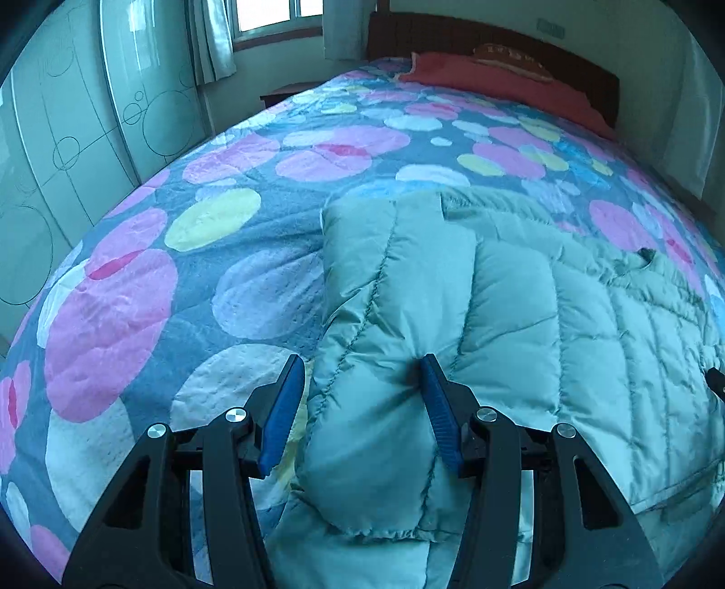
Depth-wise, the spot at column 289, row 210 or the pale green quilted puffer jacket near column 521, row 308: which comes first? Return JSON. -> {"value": "pale green quilted puffer jacket near column 521, row 308"}
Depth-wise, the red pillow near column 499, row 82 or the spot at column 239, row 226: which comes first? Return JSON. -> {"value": "spot at column 239, row 226"}
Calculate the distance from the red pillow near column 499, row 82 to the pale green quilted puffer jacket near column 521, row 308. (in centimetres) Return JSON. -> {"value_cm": 116.0}
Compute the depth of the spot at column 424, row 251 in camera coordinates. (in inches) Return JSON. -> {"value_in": 5.4}
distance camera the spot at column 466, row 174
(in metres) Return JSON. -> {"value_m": 0.295}
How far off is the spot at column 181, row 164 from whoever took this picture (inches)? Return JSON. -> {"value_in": 13.5}
